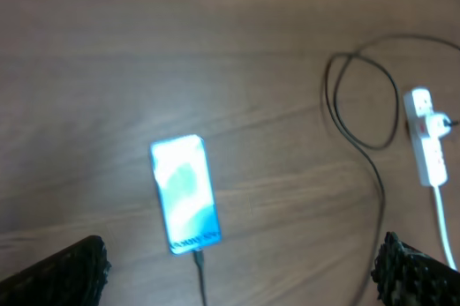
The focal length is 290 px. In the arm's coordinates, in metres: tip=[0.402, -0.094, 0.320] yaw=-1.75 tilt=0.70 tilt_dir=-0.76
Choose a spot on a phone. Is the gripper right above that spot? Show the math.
Phone: pixel (180, 168)
Spot straight below the gripper: (145, 198)
Offset right in the image ≈ 0.044 m
Offset up in the image ≈ 0.043 m
Image right, in the arm's axes = (cos(yaw), sin(yaw)) = (cos(-1.75), sin(-1.75)) = (-0.178, -0.984)
Image up, in the arm's axes = (-sin(yaw), cos(yaw)) = (0.984, -0.178)
Move = offset right · image right + offset up · image up = 0.044 · (-0.178, -0.984) + 0.043 · (0.984, -0.178) = (0.034, -0.051) m
Target = tip + move = (0.402, -0.094) + (0.034, -0.051) = (0.436, -0.145) m
Distance to move = √(0.034² + (-0.051)²) = 0.061 m
Lined up (within 0.02 m)? 0.061 ≥ 0.02, so no
